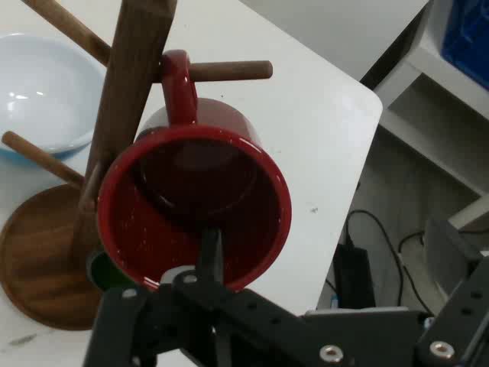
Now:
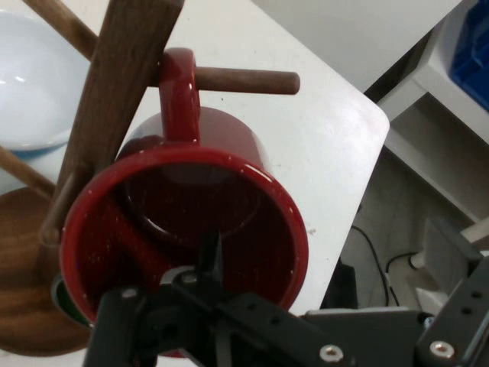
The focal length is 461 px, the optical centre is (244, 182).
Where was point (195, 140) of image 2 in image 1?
[193, 121]
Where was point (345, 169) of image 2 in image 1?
[342, 151]
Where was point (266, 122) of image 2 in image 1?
[264, 114]
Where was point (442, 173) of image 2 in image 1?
[445, 151]
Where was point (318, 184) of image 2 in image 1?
[318, 166]
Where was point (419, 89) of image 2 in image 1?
[414, 70]
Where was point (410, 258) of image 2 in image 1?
[422, 237]
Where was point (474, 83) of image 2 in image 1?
[466, 60]
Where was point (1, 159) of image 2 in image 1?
[38, 158]
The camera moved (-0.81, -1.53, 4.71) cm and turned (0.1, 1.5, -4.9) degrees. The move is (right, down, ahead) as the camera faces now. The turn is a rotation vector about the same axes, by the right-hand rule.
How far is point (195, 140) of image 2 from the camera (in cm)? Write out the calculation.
Same point in image 1: (193, 121)
Lens distortion: small
With the camera's turn undone = (193, 121) rotated by (-0.1, -1.5, 4.9) degrees = (186, 117)
Disparity in y = 117 − 140 = -23 px
Pixels from centre = 117 − 182 = -65 px
Depth = (focal length × move down − pixels from centre × move ahead) ÷ disparity = (461 × (-1.53) − (-65) × 4.71) ÷ (-23) = (-705.33 − (-306.15)) ÷ (-23) = -399.18 ÷ (-23) = 17.4 cm
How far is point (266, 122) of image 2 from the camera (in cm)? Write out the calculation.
Same point in image 1: (264, 114)
Lens distortion: small
With the camera's turn undone = (264, 114) rotated by (-0.1, -1.5, 4.9) degrees = (258, 116)
Disparity in x = 258 − 266 = -8 px, too small to triangulate
Estimated depth ≈ 59.0 cm
